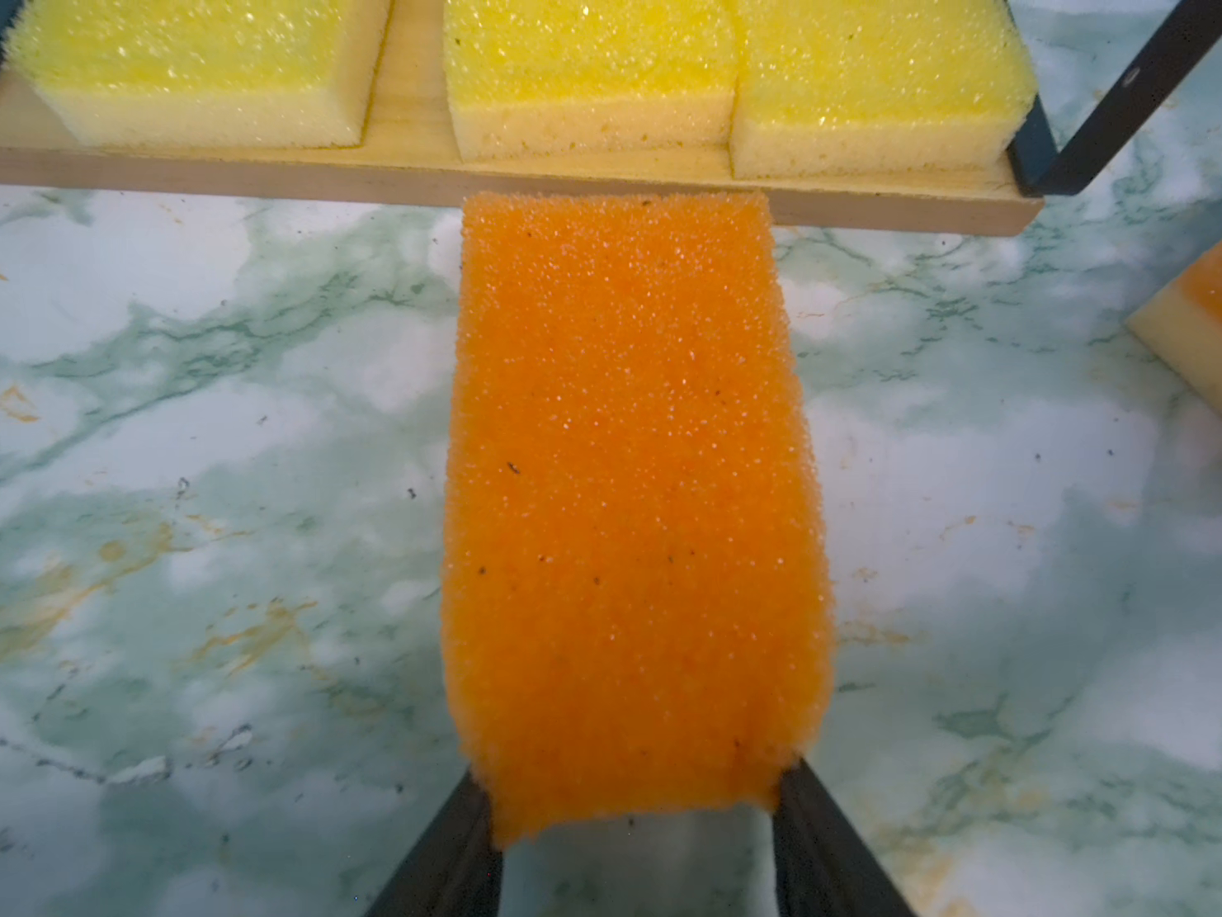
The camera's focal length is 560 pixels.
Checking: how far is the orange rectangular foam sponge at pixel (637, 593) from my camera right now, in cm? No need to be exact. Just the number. 9
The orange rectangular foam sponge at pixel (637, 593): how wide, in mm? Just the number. 67
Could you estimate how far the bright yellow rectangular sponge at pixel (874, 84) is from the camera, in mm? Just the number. 128
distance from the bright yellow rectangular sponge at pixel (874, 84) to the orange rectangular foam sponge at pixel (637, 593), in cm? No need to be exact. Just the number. 12
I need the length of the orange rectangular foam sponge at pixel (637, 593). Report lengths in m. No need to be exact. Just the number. 0.11
